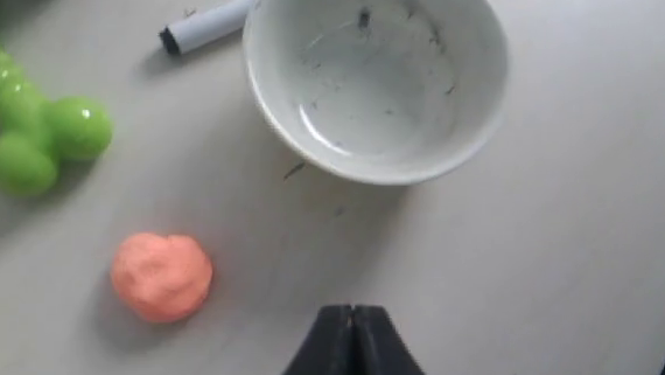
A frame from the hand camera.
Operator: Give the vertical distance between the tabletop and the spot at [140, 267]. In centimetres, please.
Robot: about 2.1cm
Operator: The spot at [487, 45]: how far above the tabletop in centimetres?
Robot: about 4.5cm
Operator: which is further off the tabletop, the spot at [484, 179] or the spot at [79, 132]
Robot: the spot at [79, 132]
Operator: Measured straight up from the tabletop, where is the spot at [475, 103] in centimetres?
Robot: about 3.4cm
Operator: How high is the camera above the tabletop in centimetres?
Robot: about 28.8cm
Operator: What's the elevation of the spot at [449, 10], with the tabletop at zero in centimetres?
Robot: about 3.7cm
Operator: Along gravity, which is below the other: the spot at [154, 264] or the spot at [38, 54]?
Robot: the spot at [38, 54]
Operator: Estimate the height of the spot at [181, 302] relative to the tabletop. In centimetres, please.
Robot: about 1.7cm
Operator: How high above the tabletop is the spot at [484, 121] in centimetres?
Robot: about 4.6cm
